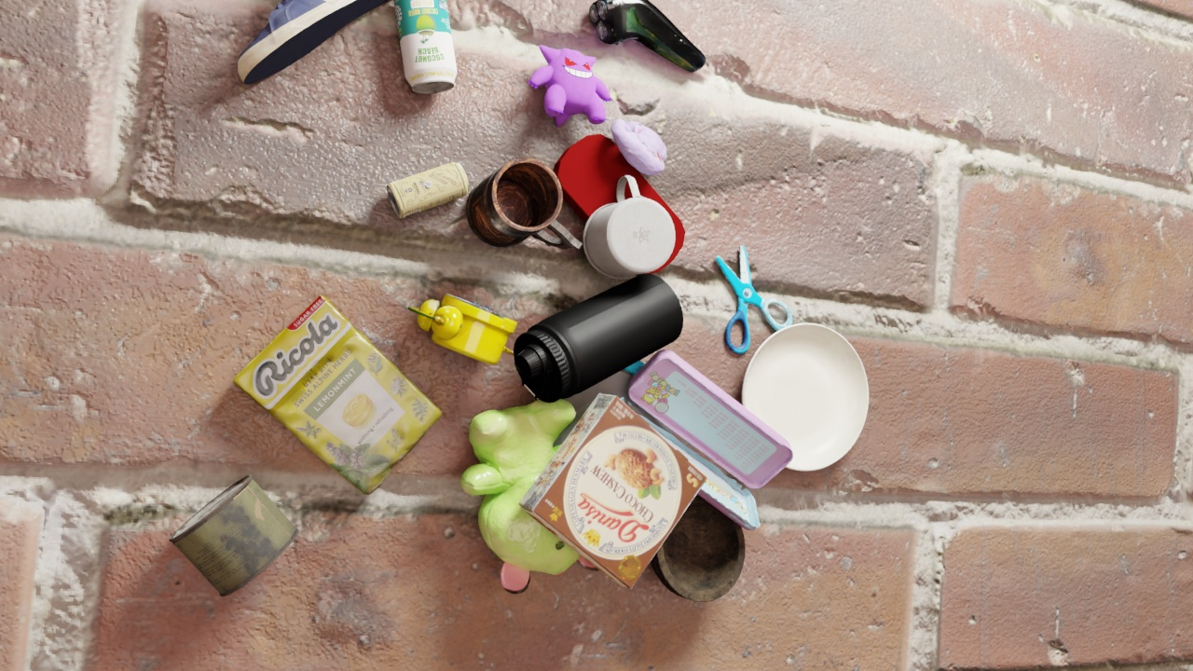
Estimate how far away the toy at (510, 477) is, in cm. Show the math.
Opposite edges: (518, 407), (520, 592)
Physical size ~ 19.8 cm
Apparent size = sqrt((520 - 518)**2 + (592 - 407)**2) = 185 px
Focal length ~ 860 px
Distance = focal length * physical size / apparent size = 860 * 19.8 / 185 = 92.0 cm
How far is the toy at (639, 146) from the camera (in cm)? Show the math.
Opposite edges: (615, 120), (663, 169)
Physical size ~ 7.9 cm
Apparent size = sqrt((663 - 615)**2 + (169 - 120)**2) = 69 px
Distance = focal length * physical size / apparent size = 860 * 7.9 / 69 = 98.5 cm
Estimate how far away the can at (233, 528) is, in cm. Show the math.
Opposite edges: (200, 572), (276, 503)
Physical size ~ 9.7 cm
Apparent size = sqrt((276 - 200)**2 + (572 - 503)**2) = 103 px
Distance = focal length * physical size / apparent size = 860 * 9.7 / 103 = 81.0 cm
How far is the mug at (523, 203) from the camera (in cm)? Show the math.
Opposite edges: (467, 198), (581, 247)
Physical size ~ 13.2 cm
Apparent size = sqrt((581 - 467)**2 + (247 - 198)**2) = 124 px
Distance = focal length * physical size / apparent size = 860 * 13.2 / 124 = 91.5 cm
